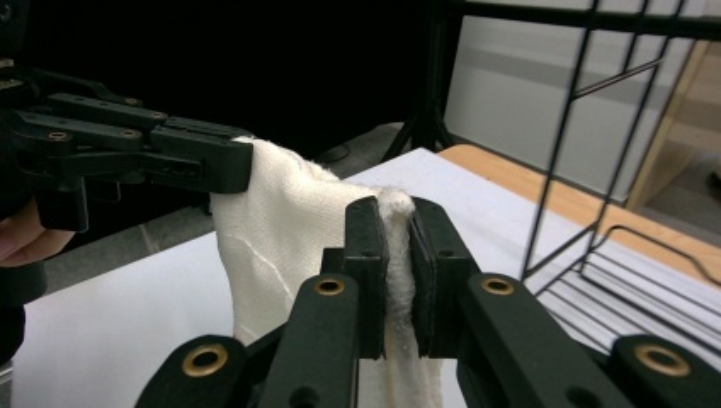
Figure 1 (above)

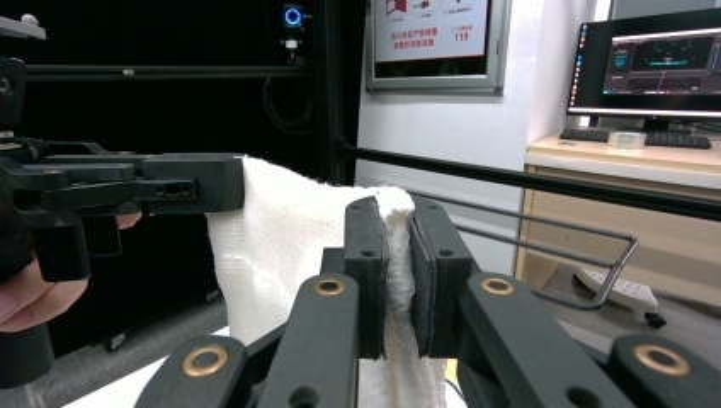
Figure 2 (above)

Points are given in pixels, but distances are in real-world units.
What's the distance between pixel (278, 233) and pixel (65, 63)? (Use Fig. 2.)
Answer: 1213 mm
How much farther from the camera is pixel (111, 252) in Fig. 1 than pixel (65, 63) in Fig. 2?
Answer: 396 mm
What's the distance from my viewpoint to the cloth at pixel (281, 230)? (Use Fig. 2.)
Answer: 157 mm
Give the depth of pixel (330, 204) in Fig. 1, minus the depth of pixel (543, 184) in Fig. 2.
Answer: -866 mm
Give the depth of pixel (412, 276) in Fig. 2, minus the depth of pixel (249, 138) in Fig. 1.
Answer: -71 mm
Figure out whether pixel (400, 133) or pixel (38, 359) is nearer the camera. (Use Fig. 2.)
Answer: pixel (38, 359)
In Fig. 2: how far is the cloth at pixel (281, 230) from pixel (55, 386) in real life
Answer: 1656 mm
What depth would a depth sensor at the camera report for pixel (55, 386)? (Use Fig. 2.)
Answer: 1287 mm
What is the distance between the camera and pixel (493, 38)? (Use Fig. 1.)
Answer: 1467 mm
